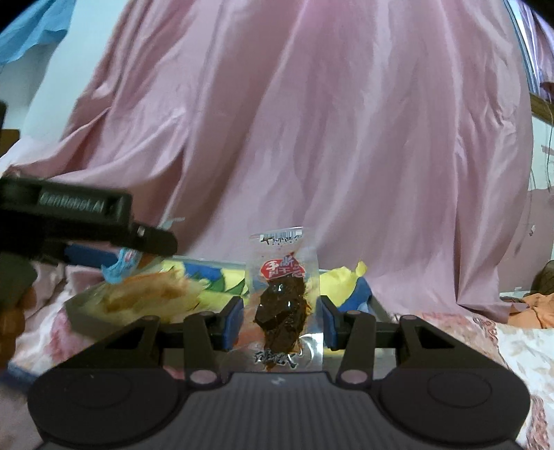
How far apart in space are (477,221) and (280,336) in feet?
1.616

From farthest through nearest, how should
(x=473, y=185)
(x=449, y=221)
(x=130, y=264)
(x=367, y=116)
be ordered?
(x=449, y=221) → (x=473, y=185) → (x=367, y=116) → (x=130, y=264)

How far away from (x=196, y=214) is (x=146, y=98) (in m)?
0.272

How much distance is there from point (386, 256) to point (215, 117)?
388 mm

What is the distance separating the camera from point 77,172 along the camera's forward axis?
0.277 metres

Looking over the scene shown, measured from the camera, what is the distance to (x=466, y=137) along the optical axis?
0.413 metres

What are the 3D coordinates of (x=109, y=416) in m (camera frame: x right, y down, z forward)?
(-0.035, 0.037, 0.035)

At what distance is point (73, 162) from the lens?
38.5 cm

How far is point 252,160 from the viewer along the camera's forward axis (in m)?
0.473

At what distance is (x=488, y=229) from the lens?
0.387 meters

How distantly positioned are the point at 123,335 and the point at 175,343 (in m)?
0.020

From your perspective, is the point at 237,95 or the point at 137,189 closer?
the point at 137,189

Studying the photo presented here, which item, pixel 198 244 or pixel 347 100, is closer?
pixel 347 100

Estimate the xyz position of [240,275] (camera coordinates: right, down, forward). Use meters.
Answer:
(-0.064, 0.057, 0.416)

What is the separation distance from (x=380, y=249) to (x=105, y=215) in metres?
0.439

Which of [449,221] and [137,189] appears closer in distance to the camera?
[137,189]

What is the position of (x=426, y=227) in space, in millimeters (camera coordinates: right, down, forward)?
(291, -25, 450)

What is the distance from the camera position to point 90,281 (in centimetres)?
35.0

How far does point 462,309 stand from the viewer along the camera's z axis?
0.404m

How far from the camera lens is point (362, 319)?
9.0cm

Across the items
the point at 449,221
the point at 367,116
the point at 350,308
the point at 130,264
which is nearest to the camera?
the point at 130,264

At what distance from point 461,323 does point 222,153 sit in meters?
0.466

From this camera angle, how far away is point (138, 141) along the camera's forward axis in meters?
0.393
